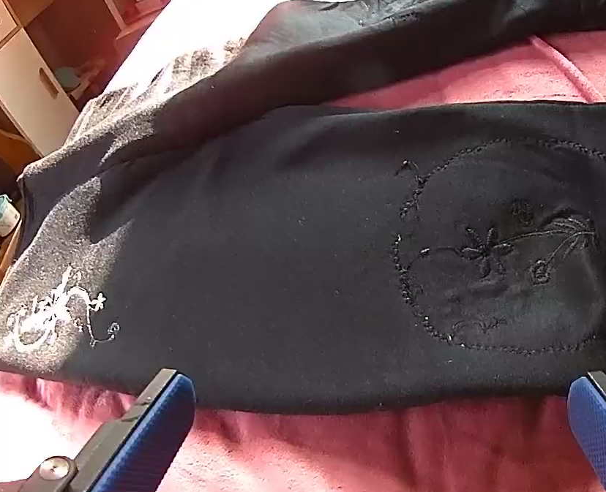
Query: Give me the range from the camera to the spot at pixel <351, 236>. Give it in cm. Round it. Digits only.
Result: 24
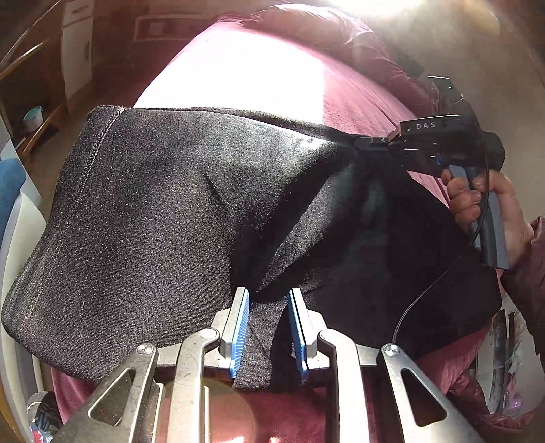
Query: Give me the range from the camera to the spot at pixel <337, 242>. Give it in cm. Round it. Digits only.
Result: 15
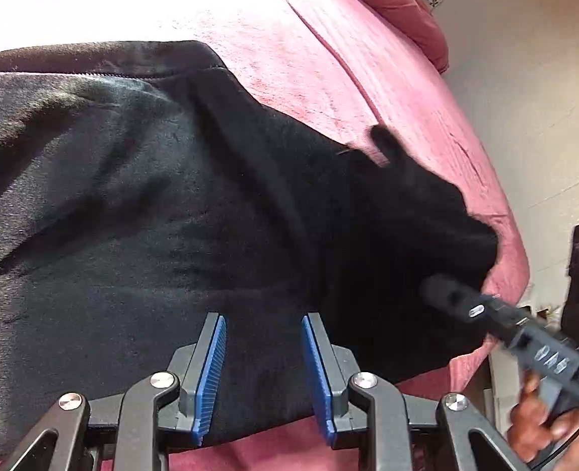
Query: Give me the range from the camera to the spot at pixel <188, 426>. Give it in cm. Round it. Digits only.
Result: 6
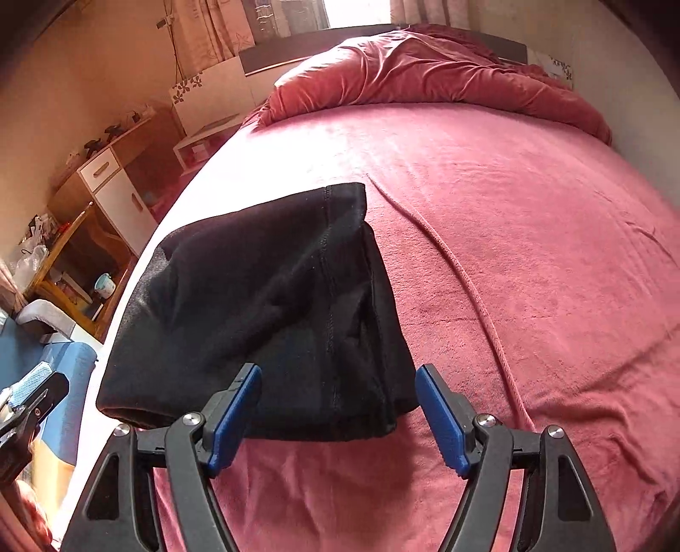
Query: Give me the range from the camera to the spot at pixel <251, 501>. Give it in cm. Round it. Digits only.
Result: 17
